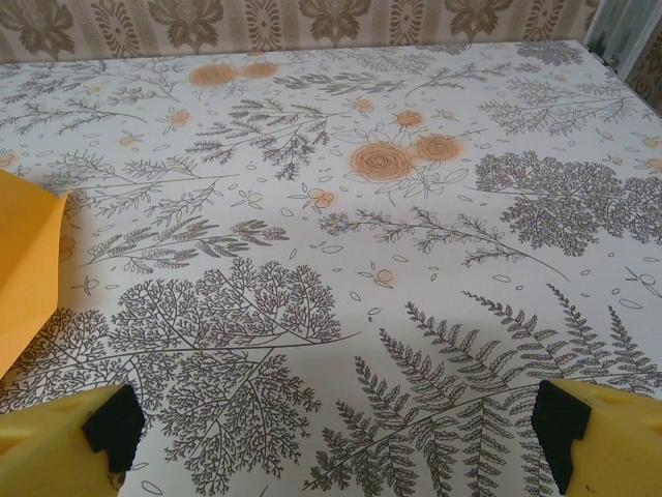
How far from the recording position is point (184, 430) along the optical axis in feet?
0.519

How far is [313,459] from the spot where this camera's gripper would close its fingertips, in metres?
0.073

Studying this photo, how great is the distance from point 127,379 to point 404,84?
29.0 centimetres

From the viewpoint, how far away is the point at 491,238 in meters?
0.221

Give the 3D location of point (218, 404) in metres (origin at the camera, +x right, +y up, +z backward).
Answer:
(-0.047, -0.064, -0.165)

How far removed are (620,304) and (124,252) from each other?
0.254 meters

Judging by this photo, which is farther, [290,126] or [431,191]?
[290,126]

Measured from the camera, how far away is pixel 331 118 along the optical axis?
0.984 ft

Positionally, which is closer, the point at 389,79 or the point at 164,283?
the point at 164,283

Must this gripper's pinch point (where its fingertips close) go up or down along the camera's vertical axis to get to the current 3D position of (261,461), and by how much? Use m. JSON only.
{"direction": "down", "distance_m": 0.044}

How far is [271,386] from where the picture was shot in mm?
169

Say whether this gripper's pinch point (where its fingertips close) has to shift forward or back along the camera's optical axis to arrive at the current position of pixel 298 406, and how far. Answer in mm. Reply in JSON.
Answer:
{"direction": "forward", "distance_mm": 70}

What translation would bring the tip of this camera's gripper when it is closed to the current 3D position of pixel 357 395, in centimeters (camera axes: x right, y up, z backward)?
(0.8, -2.5, -7.3)

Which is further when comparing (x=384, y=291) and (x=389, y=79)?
(x=389, y=79)

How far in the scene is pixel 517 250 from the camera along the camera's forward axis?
0.709 feet

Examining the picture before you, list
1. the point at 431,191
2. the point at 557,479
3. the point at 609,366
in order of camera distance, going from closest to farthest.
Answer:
the point at 557,479, the point at 609,366, the point at 431,191

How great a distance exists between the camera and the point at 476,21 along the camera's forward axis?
1.332ft

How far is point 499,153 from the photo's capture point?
0.270 m

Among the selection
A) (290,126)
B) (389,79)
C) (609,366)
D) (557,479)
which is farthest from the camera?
(389,79)

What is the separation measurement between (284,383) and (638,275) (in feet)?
0.606

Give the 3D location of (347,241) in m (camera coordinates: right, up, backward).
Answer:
(0.007, 0.003, -0.221)

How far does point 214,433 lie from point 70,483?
93 millimetres

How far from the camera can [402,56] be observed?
0.364m

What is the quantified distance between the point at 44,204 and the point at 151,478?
0.166 m

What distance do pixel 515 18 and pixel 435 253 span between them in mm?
330

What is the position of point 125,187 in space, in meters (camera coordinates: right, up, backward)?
(-0.131, 0.038, -0.252)

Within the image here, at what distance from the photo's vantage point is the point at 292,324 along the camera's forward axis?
0.188 metres
